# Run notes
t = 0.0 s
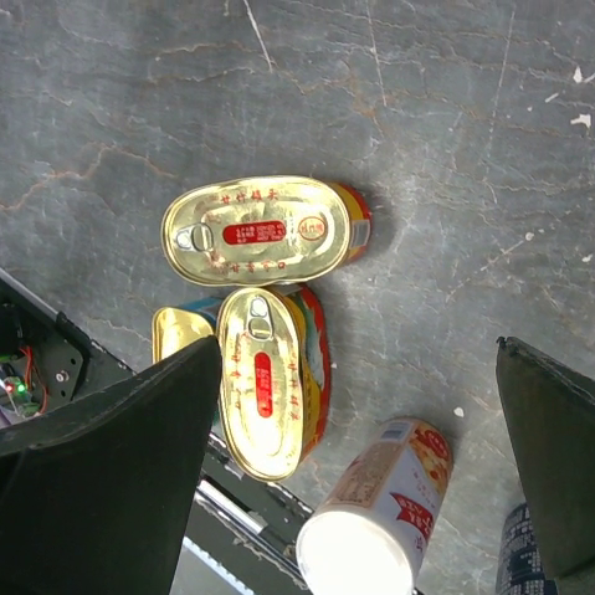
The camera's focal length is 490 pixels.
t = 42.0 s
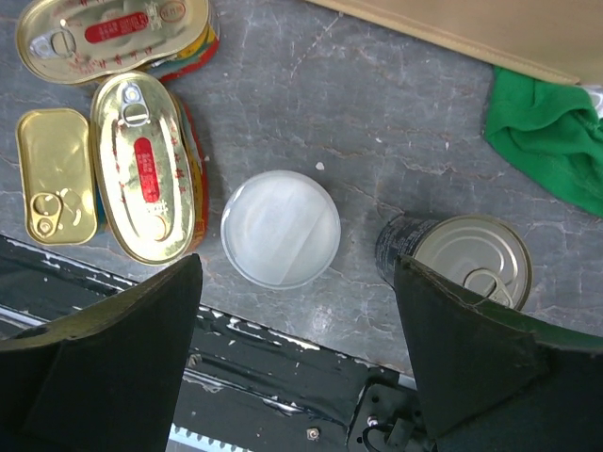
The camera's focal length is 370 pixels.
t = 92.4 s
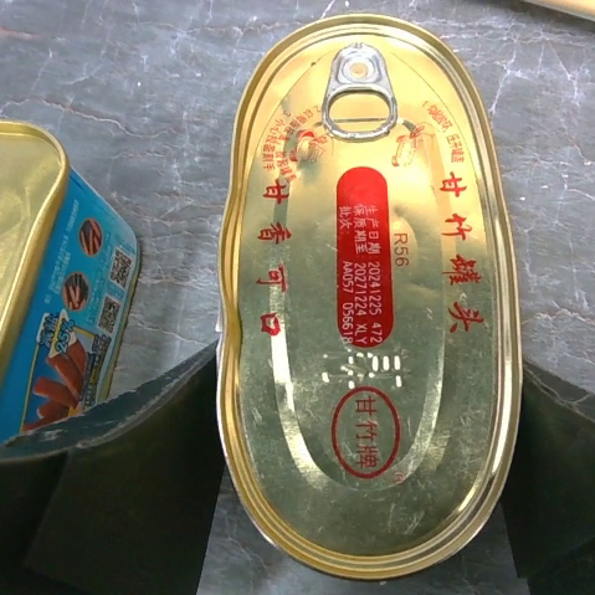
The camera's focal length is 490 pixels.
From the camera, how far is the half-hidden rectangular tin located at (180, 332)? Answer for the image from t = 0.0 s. Approximately 35.3 centimetres
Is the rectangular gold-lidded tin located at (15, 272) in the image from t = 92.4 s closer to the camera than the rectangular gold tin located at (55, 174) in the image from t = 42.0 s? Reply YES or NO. YES
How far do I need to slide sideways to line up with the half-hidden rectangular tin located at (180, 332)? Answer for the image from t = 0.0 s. Left 13.0 centimetres
